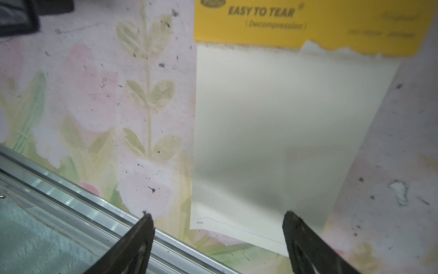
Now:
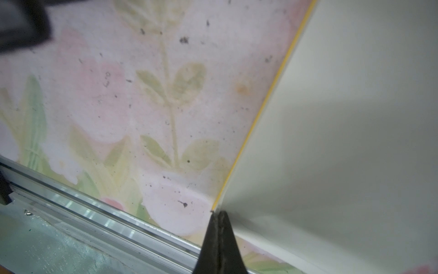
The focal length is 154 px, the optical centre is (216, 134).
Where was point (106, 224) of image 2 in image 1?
[79, 209]
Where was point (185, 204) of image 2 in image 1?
[153, 190]
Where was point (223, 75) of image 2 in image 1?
[186, 90]
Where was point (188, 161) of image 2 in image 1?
[158, 151]
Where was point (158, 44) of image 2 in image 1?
[144, 65]
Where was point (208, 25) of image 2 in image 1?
[177, 58]
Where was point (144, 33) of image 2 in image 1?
[135, 56]
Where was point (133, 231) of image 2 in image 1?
[105, 217]
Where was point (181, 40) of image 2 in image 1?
[160, 65]
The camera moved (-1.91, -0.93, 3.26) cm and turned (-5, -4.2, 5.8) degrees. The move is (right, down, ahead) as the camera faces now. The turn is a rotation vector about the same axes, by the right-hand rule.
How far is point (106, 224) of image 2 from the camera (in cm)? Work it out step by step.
Match in image 1: (79, 209)
Lens distortion: small, but non-square pixels can throw off triangulation
Depth ≈ 16.6 cm
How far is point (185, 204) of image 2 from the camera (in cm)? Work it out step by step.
Match in image 1: (153, 190)
Lens distortion: small, but non-square pixels can throw off triangulation
Depth ≈ 11.7 cm
